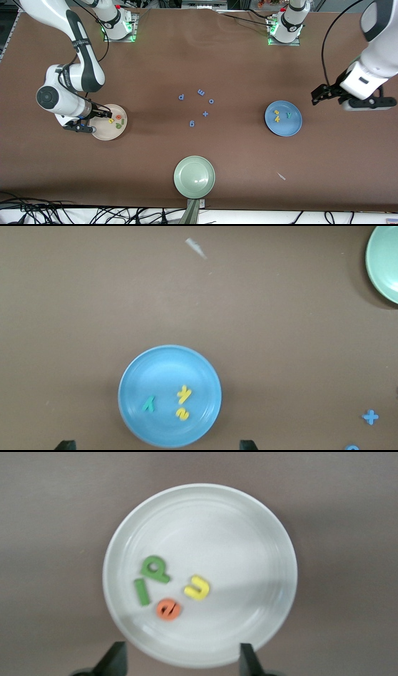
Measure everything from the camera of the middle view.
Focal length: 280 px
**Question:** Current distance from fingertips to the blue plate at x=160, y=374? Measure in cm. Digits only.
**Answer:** 38.2

